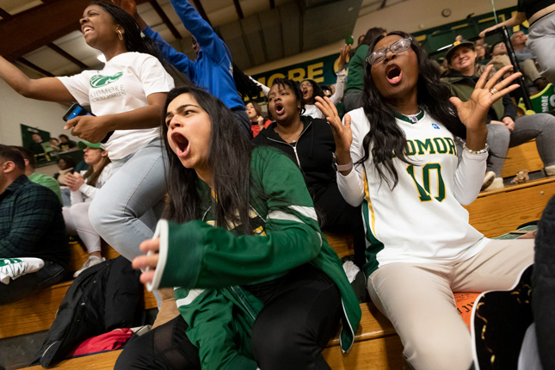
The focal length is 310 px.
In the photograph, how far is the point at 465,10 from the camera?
639cm

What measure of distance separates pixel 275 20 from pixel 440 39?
3.17 metres

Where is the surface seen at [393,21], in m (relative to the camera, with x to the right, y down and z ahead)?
(2.51, -3.54, 6.74)

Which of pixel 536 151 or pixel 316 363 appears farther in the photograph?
pixel 536 151

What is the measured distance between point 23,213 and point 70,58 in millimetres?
5320

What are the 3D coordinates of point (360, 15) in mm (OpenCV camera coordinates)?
(1813, -3729, 6855)

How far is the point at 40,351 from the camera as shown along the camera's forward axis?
1.63 m

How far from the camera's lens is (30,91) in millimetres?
1573

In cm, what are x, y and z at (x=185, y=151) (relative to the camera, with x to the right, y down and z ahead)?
(-33, -12, 110)

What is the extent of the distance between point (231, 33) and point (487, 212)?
20.4ft

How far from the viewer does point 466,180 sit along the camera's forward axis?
4.24 ft

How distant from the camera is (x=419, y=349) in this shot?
2.74ft

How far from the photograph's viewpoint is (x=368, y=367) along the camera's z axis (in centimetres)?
109

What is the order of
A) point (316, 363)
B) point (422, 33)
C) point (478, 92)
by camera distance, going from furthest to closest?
point (422, 33) → point (478, 92) → point (316, 363)

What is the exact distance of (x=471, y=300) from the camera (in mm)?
1048

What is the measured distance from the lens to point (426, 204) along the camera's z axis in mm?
1198

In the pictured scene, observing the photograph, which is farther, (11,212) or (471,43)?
(471,43)

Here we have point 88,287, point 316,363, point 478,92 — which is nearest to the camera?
point 316,363

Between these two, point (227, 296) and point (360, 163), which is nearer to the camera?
point (227, 296)

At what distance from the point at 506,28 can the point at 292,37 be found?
4.98 meters

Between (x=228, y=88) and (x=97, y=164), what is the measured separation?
1.94m

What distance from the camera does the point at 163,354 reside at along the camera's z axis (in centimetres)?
102

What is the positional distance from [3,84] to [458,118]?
706 centimetres
